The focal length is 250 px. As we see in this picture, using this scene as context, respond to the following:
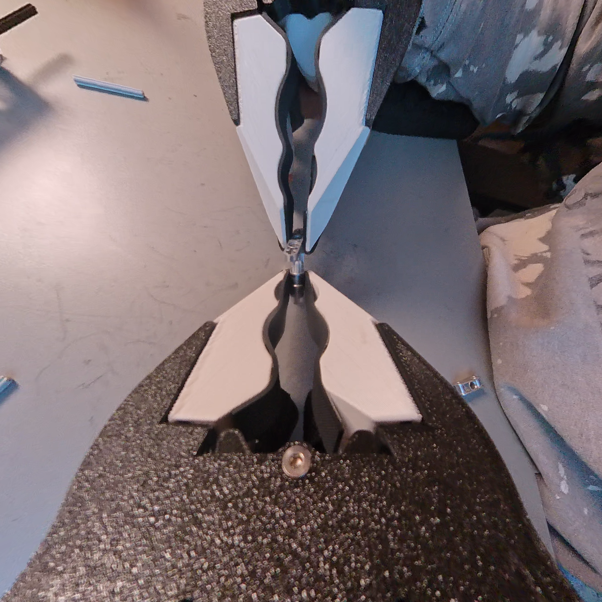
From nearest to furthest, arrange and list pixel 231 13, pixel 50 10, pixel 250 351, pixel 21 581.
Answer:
pixel 21 581
pixel 250 351
pixel 231 13
pixel 50 10

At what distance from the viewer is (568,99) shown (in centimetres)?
24.2

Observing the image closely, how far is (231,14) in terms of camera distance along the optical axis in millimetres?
112

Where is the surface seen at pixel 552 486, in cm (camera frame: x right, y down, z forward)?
(16.4, 12.1, 16.4)

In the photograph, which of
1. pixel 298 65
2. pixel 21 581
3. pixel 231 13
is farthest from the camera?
pixel 298 65

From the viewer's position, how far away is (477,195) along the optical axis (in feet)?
1.087

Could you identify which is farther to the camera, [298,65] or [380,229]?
[380,229]

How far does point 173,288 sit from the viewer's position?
0.485ft

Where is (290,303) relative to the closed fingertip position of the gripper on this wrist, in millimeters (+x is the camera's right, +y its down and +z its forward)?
(-7, 16, 14)

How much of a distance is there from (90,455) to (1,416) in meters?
0.050

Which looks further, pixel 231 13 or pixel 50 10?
pixel 50 10

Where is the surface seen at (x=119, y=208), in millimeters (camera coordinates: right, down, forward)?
(-109, -56, 152)

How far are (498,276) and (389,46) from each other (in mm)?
192

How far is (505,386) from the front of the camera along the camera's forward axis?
0.577 feet

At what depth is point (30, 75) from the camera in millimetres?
159

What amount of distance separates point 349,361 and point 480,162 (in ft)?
1.312

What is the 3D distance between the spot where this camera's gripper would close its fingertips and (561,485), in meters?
0.216

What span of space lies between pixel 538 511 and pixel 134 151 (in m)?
0.364

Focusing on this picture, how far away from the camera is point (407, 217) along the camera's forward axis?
0.728 ft

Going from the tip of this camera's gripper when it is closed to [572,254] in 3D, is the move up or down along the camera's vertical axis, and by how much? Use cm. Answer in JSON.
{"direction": "up", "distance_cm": 2.0}

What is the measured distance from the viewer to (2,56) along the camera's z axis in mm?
157

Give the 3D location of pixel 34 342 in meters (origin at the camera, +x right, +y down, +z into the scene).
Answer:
(-0.128, 0.020, 0.121)

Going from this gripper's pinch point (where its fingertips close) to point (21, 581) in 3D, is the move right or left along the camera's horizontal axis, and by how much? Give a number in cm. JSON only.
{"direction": "left", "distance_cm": 4.5}

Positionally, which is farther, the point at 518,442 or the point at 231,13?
the point at 518,442

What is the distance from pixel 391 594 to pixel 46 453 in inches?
5.82

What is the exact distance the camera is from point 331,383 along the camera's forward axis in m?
0.073

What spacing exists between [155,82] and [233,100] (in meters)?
0.117
